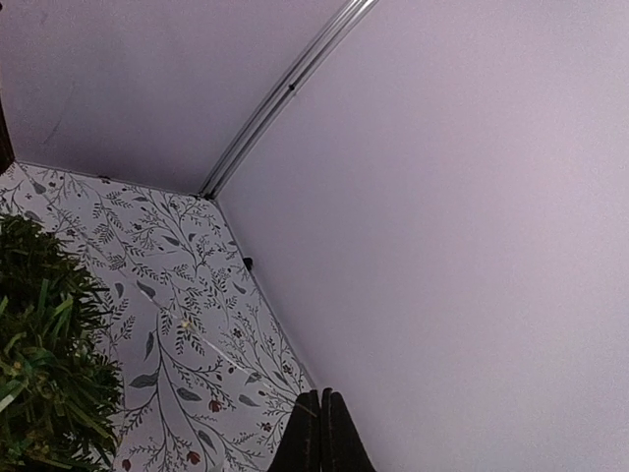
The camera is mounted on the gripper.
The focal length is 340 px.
The range from the camera to point <323, 172> is 543 millimeters.
Judging by eye, point <268, 45> is 521 millimeters from the camera.
Relative to the camera, point <508, 68> sits at a depth of 372 millimeters.
Point <577, 355> has a depth from the camera of 294 millimeters.
The distance separating point <323, 172> and point <268, 45> is roughly 249 millimeters.
The camera sees point <120, 17> at a depth of 351 millimeters.
The distance from the camera to point <519, 266> is 354 millimeters.
